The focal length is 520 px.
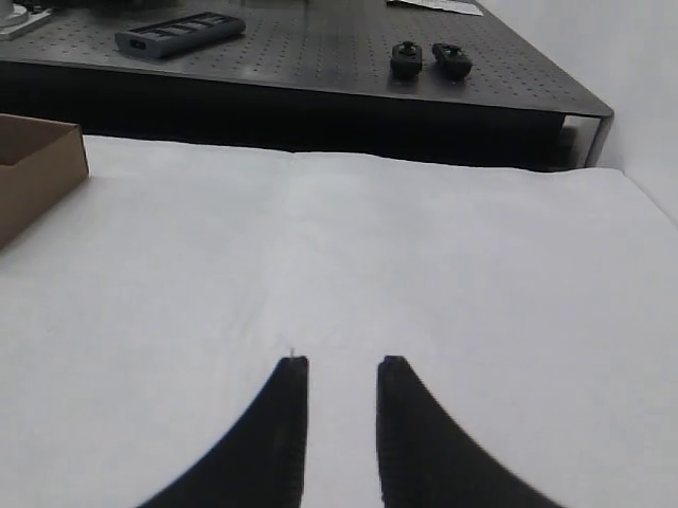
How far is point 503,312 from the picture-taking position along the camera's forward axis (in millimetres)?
377

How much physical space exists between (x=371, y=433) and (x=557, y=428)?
11.1 centimetres

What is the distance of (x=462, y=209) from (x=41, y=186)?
0.373 meters

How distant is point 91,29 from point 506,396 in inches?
31.33

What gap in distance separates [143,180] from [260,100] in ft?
0.782

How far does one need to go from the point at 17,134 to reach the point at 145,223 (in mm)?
187

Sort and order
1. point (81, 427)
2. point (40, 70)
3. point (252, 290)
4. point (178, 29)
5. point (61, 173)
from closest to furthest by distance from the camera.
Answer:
point (81, 427) < point (252, 290) < point (61, 173) < point (40, 70) < point (178, 29)

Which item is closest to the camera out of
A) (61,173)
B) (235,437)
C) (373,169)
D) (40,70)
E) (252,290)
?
(235,437)

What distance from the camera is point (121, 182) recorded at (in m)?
0.469

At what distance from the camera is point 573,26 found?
824 mm

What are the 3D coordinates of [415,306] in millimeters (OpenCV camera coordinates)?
(51, 54, 369)

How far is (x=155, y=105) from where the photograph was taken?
0.668 meters

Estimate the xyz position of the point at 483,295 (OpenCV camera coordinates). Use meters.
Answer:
(0.104, 0.049, 0.390)

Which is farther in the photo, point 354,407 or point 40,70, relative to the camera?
point 40,70

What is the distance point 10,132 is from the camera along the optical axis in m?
0.492

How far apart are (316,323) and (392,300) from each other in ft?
0.202

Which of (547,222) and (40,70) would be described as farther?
(40,70)

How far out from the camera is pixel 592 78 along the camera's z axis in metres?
0.748

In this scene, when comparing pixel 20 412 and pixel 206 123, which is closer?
pixel 20 412

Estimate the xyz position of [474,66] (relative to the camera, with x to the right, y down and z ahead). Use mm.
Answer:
(211, -268, 847)

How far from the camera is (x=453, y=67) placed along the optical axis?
768 millimetres

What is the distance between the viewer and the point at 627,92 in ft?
2.158

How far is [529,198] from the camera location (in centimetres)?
54.9
